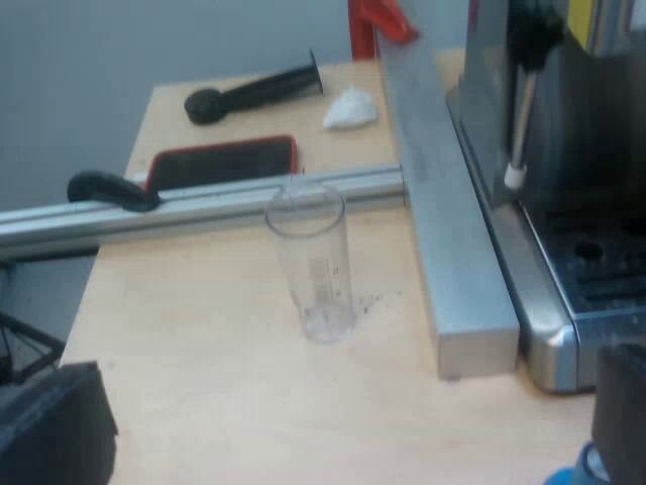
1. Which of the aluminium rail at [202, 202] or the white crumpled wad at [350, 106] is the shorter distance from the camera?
The aluminium rail
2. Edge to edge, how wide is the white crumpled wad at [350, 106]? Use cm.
About 5.0 cm
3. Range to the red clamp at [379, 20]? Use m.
About 0.695 m
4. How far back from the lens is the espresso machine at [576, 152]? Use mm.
About 434 mm
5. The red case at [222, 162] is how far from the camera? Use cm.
About 61.1 cm
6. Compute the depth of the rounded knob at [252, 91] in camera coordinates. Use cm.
About 70.4 cm
